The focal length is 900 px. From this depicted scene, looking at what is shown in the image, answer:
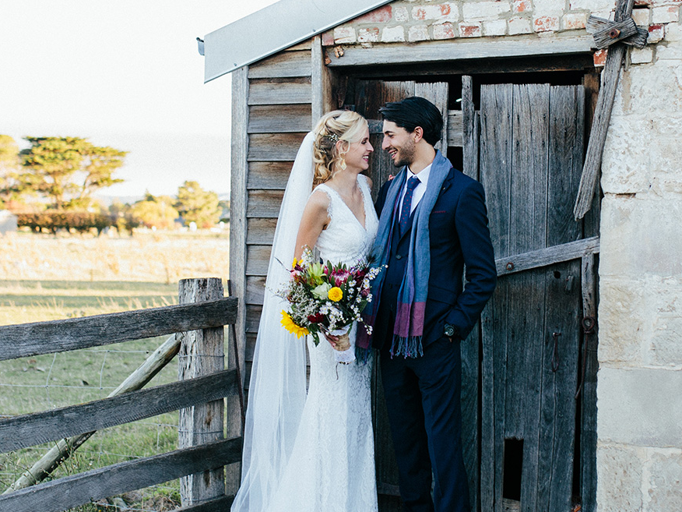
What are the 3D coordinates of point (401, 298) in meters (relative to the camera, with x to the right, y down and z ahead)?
(0.29, 0.20, 4.31)

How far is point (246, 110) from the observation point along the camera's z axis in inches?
203

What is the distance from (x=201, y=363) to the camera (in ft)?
16.1

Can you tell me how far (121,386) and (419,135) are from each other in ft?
7.04

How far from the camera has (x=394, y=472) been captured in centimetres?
523

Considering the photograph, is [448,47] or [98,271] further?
[98,271]

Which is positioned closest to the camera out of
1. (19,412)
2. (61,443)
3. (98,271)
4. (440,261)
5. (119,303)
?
(440,261)

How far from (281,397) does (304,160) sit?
121 centimetres

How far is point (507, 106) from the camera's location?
4.81m

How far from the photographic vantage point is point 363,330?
4434mm

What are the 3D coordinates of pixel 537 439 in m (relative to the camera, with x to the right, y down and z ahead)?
(1.05, 0.96, 4.82)

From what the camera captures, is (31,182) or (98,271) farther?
(31,182)

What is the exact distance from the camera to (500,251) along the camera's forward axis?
485cm

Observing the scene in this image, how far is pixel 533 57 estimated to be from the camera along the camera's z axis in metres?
4.67

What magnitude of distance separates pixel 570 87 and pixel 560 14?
1.34 ft

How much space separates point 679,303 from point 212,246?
27.3 metres

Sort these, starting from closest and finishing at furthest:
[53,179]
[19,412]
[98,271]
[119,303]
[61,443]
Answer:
[61,443], [19,412], [119,303], [98,271], [53,179]

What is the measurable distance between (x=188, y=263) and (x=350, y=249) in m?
20.7

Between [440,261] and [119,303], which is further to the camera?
[119,303]

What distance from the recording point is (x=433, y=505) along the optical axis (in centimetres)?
458

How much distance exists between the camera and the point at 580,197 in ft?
14.5

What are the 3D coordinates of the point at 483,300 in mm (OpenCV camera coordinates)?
(667, 201, 4171)

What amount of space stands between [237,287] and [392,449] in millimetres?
1282
